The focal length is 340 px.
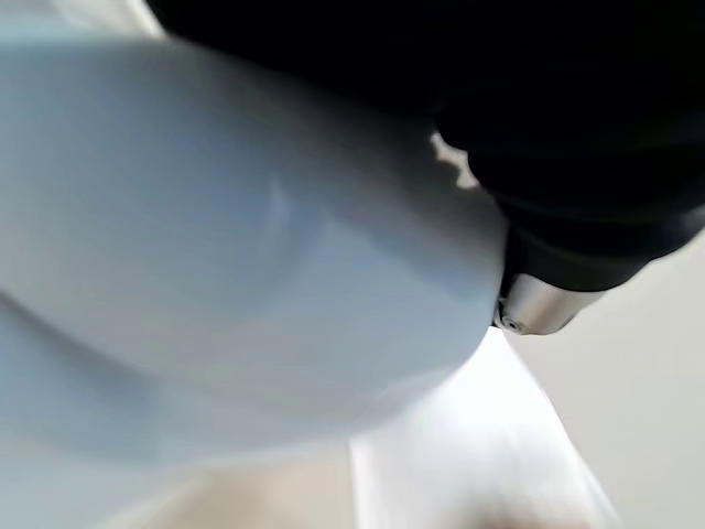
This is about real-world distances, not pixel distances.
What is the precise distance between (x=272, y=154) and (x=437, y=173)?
4.0 cm

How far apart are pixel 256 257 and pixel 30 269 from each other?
0.144ft

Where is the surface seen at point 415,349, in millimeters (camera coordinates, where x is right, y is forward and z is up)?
(17, 105, -20)

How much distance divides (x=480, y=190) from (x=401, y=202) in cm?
2.4

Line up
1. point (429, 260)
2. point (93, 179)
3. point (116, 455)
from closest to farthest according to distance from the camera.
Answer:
1. point (93, 179)
2. point (429, 260)
3. point (116, 455)

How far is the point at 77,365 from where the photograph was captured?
0.286ft

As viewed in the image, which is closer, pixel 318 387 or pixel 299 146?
pixel 299 146

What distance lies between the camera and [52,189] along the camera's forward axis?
63 millimetres

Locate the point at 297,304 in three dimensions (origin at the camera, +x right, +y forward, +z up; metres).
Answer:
(-0.015, 0.084, -0.005)

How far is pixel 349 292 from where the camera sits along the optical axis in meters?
0.088

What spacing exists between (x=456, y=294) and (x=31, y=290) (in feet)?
0.335

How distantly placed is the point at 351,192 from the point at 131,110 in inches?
1.74

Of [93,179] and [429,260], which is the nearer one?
[93,179]

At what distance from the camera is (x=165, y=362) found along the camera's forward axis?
0.088 m

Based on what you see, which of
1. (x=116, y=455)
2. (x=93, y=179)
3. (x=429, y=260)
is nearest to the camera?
(x=93, y=179)

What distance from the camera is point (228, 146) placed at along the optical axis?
69mm

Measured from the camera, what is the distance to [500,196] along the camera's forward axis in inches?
2.92

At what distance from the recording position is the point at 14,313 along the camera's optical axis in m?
0.078

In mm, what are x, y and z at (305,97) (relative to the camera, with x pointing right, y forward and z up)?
(-11, 71, 38)

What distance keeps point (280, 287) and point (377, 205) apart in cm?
3.0

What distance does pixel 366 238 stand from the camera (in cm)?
8.5

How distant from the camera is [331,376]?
0.331 ft
